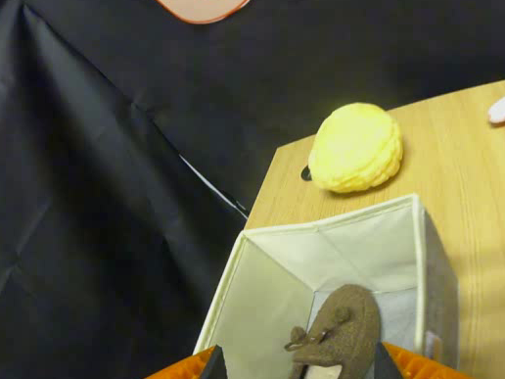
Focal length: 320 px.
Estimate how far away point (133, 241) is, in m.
0.807
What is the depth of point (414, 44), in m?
0.538
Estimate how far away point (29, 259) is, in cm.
56.1
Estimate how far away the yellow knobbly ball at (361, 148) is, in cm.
49.2
